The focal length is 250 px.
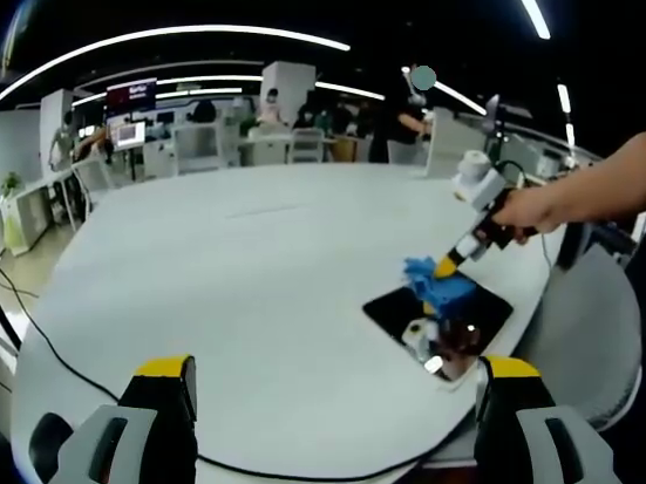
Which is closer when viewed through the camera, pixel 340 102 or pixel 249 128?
pixel 249 128

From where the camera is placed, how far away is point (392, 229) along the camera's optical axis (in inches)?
22.98

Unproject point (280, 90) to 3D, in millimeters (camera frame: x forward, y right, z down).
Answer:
(3093, -619, -2190)

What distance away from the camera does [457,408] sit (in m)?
0.185

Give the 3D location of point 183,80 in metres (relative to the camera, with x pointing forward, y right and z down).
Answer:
(2.540, -1.970, -2.285)

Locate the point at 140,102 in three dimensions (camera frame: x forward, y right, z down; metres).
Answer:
(1.837, -2.001, -1.534)

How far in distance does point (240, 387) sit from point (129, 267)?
32.4 centimetres

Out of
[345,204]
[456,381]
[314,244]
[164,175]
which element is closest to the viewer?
[456,381]

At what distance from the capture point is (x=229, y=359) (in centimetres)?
23.3

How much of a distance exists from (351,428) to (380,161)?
181.6 centimetres

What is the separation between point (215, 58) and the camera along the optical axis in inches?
102.26

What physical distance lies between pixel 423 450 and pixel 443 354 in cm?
12.6

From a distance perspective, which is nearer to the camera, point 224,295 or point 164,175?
point 224,295

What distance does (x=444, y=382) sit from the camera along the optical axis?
0.214 meters

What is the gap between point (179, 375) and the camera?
7.8 cm

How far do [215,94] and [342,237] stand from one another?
352.1 centimetres

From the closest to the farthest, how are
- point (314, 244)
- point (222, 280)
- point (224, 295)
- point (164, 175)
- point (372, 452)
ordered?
point (372, 452), point (224, 295), point (222, 280), point (314, 244), point (164, 175)

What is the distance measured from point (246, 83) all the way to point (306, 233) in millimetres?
3522

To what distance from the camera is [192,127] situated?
167.9 centimetres

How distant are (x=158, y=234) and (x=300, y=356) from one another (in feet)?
1.428

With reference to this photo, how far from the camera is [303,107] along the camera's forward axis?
10.889ft

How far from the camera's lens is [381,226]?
1.936 feet

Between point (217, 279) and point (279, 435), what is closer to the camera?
point (279, 435)
